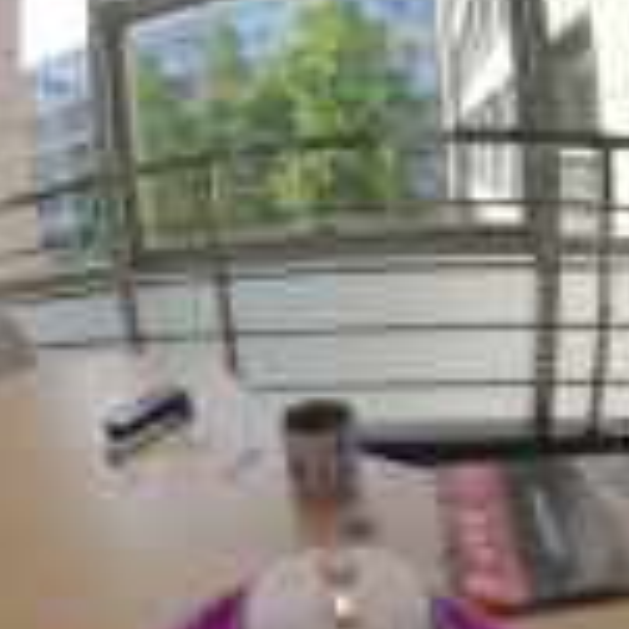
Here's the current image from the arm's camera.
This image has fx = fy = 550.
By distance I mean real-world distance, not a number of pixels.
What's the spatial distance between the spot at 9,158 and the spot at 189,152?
102 centimeters

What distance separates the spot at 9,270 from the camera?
223 centimeters

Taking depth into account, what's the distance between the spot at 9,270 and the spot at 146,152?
89 centimeters

